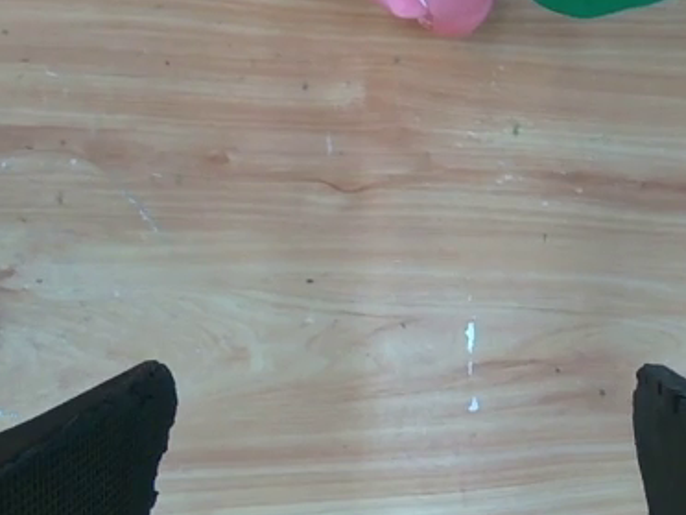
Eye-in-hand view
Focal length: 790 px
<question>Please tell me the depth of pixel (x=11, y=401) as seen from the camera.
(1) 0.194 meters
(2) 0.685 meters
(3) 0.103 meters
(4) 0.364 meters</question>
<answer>4</answer>
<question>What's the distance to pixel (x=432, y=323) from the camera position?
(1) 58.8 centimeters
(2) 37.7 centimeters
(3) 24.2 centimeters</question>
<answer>2</answer>
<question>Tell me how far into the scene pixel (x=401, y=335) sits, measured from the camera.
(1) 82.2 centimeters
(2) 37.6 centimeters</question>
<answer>2</answer>
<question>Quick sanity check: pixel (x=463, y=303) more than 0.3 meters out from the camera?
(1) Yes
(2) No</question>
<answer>1</answer>
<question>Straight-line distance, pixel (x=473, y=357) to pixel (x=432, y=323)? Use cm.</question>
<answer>2.5 centimeters</answer>
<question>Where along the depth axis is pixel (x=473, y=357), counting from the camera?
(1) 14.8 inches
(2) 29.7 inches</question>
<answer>1</answer>
